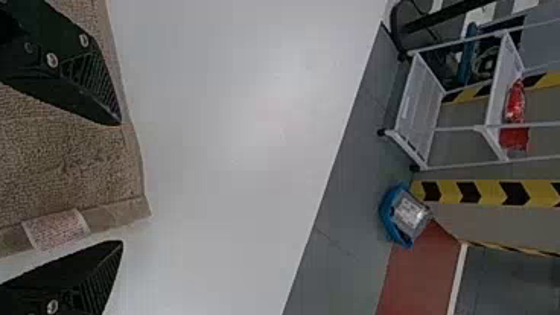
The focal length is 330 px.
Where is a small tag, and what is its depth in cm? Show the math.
Position in the image: (55, 230)
Edge pixels: (51, 215), (61, 244)
Apparent size = sqrt((61 - 51)^2 + (244 - 215)^2) = 31 px
True size ≈ 1.7 cm
Depth = focal length * true size / apparent size = 330 * 1.7 / 31 = 18.1 cm
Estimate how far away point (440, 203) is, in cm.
183.0
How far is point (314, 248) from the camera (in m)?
1.489
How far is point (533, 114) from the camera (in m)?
1.617
